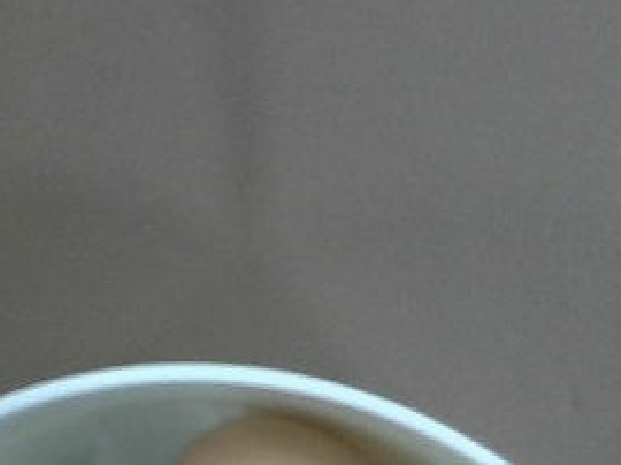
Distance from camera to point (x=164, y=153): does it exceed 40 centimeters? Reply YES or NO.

NO

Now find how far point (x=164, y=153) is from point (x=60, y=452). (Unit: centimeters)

approx 4.7 centimeters

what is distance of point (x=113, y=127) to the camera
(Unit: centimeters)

16.1 centimeters or so.

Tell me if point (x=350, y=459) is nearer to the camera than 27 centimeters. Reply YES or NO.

YES

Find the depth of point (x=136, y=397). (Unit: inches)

It's 5.9 inches away.

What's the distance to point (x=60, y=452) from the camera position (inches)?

Point (x=60, y=452) sits about 6.0 inches away.

